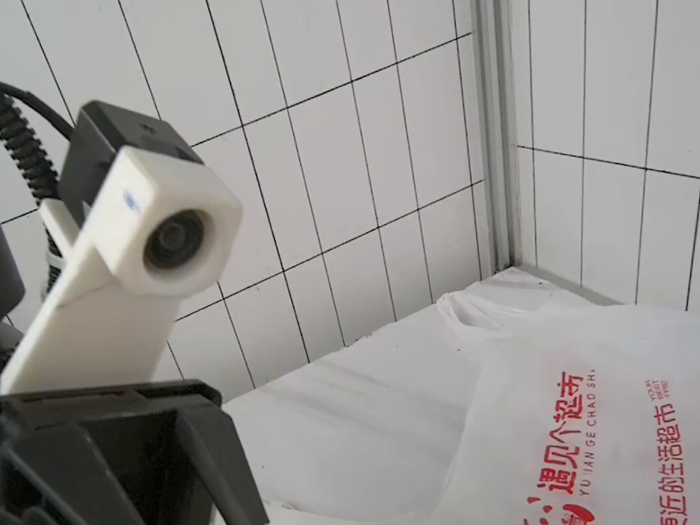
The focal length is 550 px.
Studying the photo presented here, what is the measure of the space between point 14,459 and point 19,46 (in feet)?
1.640

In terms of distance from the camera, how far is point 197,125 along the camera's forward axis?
595 mm

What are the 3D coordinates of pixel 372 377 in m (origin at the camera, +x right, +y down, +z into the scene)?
(0.023, 0.125, 0.624)

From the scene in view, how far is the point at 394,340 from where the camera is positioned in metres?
0.682

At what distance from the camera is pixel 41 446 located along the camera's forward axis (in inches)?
4.98

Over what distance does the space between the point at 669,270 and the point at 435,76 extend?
323 millimetres

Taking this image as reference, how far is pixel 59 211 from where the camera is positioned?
0.160m

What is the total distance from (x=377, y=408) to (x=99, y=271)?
18.16 inches

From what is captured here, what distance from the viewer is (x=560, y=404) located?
1.654 feet

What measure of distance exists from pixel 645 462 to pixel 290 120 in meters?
0.461

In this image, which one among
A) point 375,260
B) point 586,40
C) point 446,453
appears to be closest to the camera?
point 446,453

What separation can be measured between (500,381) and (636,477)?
14.4 cm

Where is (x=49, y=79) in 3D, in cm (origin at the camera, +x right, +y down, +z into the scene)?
(-28.8, -16.0, 52.4)

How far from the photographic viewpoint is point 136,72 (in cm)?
55.7

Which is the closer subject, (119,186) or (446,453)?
(119,186)

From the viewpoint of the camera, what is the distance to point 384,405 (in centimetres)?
57.7

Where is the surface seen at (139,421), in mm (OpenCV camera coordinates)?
(-64, 45, 155)

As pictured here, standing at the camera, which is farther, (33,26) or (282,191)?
(282,191)

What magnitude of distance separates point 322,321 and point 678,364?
1.283ft

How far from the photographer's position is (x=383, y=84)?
678 mm

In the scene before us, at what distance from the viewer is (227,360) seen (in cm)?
68.1

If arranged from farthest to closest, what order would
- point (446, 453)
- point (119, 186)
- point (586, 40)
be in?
point (586, 40)
point (446, 453)
point (119, 186)

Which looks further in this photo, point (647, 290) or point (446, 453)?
point (647, 290)
